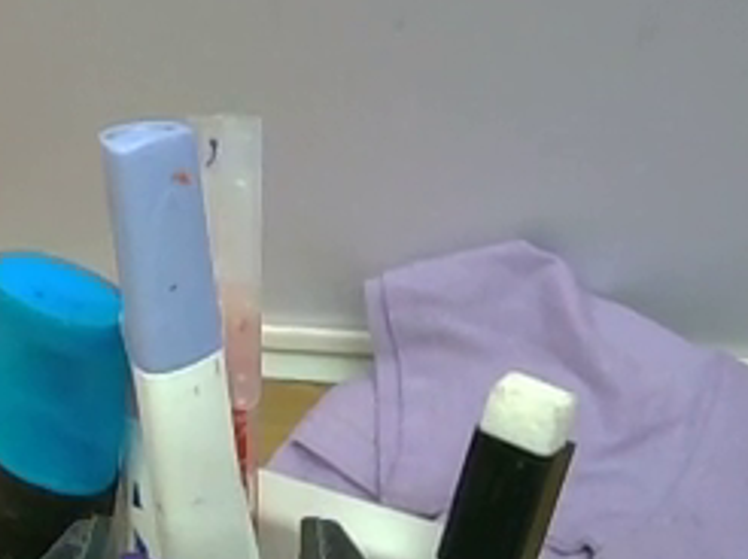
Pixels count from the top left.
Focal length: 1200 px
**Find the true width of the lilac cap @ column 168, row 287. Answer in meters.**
approximately 0.011 meters

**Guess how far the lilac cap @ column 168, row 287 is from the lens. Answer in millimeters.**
approximately 152 millimeters

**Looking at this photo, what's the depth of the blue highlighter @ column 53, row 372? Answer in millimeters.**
approximately 179 millimeters

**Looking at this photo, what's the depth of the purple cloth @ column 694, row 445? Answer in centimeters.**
approximately 47.5 centimeters

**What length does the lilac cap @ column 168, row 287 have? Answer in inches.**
approximately 1.3 inches

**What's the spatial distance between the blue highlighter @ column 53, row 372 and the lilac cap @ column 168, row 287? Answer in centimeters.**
approximately 3.5 centimeters

